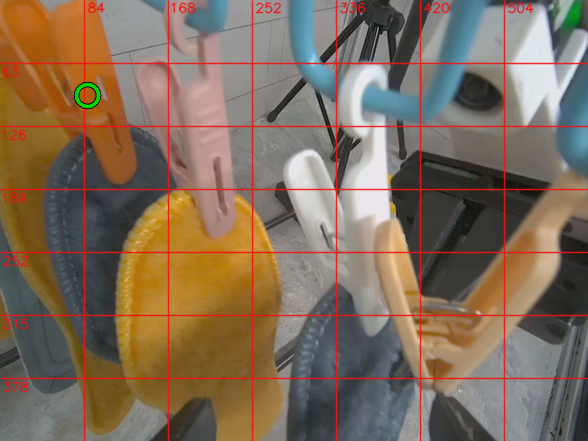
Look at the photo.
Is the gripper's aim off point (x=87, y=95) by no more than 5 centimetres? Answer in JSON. {"answer": false}
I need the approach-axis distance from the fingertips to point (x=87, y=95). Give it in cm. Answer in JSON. {"answer_cm": 5.5}
